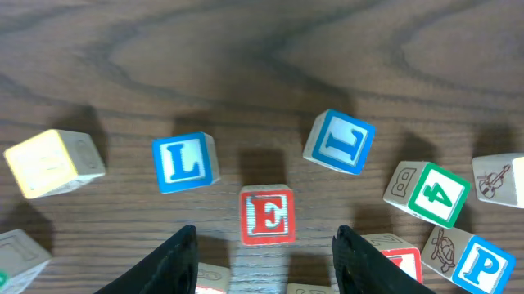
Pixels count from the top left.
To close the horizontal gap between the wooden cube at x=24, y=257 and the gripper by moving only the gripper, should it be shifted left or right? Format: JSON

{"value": "left"}

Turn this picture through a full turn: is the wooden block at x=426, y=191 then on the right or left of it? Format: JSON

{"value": "right"}

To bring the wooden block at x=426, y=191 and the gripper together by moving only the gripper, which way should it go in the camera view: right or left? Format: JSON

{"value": "right"}

